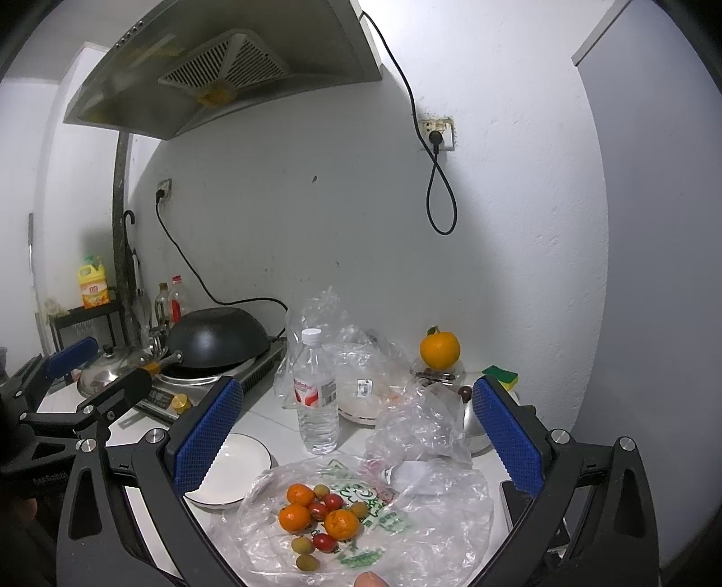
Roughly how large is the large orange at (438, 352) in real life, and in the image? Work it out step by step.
Physical span ≈ 9.2 cm
Edges: (430, 366), (451, 332)
Apparent span = √((451 − 430)² + (366 − 332)²) = 40 px
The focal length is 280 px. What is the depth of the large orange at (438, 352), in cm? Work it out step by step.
Distance from the camera = focal length × physical span / apparent span = 280 × 9.2 / 40 = 64.4 cm
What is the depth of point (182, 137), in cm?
80.3
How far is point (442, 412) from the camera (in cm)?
35.3
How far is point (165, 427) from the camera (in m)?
0.454
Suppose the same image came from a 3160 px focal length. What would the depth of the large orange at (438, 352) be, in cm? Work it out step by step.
Distance from the camera = focal length × physical span / apparent span = 3160 × 9.2 / 40 = 726.8 cm
